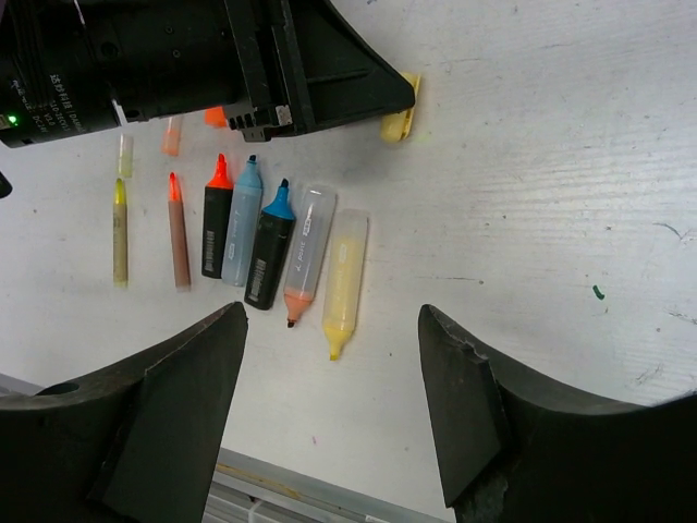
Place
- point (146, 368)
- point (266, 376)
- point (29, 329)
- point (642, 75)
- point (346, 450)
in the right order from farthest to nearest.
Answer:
point (29, 329) > point (266, 376) > point (346, 450) > point (642, 75) > point (146, 368)

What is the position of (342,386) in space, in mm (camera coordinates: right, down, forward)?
(-5, 85, 305)

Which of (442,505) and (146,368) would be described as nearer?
(146,368)

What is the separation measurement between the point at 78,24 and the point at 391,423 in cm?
27.2

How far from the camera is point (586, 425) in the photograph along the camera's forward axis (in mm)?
48

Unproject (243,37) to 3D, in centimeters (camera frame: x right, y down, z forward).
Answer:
(-4.6, -10.1, 18.5)

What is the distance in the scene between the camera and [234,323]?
14.0cm

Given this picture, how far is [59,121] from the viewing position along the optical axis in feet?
0.597

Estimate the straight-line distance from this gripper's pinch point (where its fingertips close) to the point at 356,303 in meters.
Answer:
0.148

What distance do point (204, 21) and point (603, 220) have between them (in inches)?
8.67

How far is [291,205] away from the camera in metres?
0.322

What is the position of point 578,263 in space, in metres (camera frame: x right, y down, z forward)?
(0.126, -0.003, 0.232)

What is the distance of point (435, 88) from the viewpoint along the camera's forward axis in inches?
10.51

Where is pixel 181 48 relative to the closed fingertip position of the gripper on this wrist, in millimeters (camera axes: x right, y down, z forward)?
(-68, -113, 37)

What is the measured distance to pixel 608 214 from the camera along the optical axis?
224 millimetres

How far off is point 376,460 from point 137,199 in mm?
318

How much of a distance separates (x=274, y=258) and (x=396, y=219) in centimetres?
9.6

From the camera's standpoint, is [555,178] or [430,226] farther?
[430,226]

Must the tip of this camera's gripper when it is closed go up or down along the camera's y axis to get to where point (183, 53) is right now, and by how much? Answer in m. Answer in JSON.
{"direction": "up", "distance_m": 0.112}

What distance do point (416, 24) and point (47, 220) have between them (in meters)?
0.457

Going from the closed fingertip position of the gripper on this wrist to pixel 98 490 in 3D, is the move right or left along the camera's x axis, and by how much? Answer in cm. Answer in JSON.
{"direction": "left", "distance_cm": 3.3}

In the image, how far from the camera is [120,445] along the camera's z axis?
0.070 meters

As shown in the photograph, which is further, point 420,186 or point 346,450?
point 346,450

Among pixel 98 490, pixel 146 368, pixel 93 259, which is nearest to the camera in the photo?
pixel 98 490

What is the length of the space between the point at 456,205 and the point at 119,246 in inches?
12.79

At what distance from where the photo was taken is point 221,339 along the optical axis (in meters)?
0.125

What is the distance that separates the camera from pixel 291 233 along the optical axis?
0.319 m
